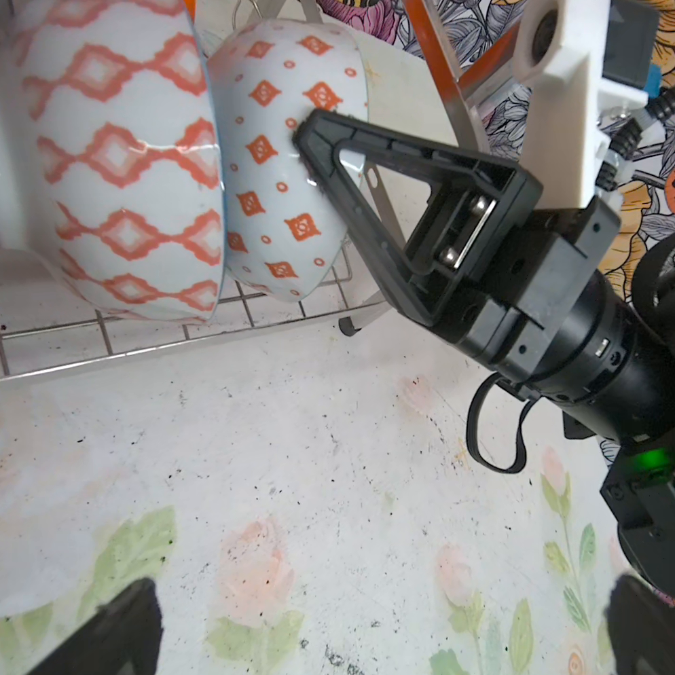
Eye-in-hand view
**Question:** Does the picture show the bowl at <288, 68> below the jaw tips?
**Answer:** No

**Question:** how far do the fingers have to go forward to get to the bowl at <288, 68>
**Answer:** About 5.1 in

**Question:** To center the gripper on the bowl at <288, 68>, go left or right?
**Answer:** Left

